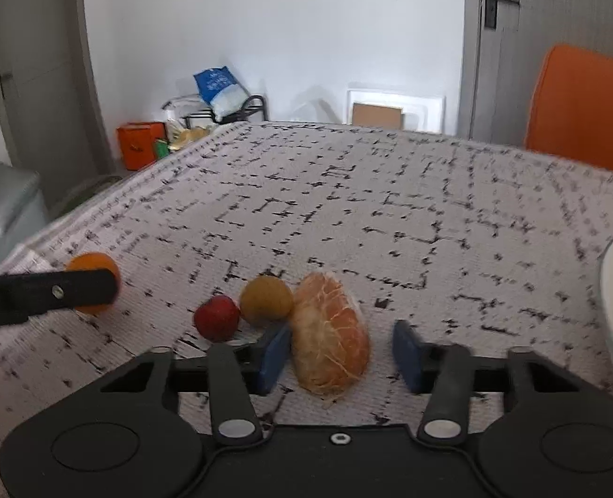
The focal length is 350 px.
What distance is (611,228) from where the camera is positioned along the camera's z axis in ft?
0.689

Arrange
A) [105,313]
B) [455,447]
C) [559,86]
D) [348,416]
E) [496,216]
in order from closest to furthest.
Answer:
[455,447]
[348,416]
[105,313]
[496,216]
[559,86]

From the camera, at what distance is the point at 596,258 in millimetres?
187

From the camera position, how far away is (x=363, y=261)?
20.9cm

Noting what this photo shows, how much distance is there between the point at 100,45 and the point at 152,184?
8.012 feet

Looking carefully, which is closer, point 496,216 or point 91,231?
point 496,216

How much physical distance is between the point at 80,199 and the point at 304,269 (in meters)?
2.449

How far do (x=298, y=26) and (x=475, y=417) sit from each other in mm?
1783

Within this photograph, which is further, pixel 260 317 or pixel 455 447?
pixel 260 317

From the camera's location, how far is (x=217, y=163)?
1.209 ft

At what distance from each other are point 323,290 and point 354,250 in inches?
2.03

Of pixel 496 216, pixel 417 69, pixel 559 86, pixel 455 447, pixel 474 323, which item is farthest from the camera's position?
pixel 417 69

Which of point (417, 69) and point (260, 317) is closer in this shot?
point (260, 317)

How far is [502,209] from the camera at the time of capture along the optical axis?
24.6 cm

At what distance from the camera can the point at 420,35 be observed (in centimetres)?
127.3

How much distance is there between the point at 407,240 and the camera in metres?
0.221

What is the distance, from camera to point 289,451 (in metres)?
0.053

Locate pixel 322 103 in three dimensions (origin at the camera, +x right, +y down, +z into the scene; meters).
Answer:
(0.069, -0.732, 1.669)

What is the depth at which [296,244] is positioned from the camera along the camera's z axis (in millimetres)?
227

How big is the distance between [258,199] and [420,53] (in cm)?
142.9

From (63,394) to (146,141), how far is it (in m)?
2.296

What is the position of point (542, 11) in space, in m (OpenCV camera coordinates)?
(0.942, -0.992, 0.944)

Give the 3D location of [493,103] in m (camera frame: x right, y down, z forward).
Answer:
(0.804, -0.645, 1.283)
